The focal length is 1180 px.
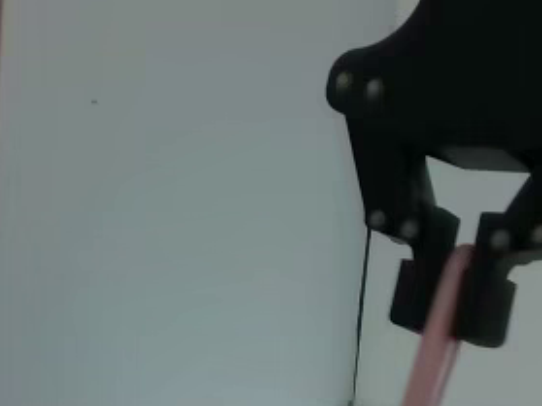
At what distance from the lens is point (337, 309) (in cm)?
89.6

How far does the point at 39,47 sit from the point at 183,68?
0.390 ft

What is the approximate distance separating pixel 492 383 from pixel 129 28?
1.281ft

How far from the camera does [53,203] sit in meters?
0.639

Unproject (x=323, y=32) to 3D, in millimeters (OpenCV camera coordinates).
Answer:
(35, -116, 833)

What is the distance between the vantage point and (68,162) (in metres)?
0.645

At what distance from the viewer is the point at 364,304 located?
0.929m

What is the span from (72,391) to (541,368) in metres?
0.357

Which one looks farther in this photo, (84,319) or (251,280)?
(251,280)

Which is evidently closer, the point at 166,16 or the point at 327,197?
the point at 166,16

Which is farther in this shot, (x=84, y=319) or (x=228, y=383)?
(x=228, y=383)

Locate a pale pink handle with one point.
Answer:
(426, 373)

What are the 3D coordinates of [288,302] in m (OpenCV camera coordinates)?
(0.013, 0.070, 0.840)

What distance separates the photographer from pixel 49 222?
638 millimetres

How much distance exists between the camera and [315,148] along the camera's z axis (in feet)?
2.764

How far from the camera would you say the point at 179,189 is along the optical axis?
72.7 cm

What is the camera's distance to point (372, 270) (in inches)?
36.49

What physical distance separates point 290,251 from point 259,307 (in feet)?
0.159
